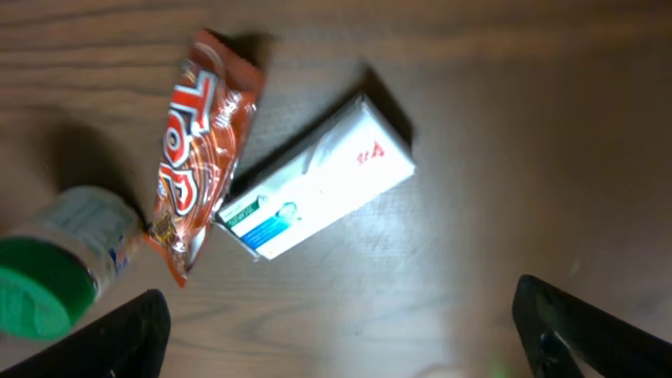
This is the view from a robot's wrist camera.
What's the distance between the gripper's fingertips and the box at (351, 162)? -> 4.4in
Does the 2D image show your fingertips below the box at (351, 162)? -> yes
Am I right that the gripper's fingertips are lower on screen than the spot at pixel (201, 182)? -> yes
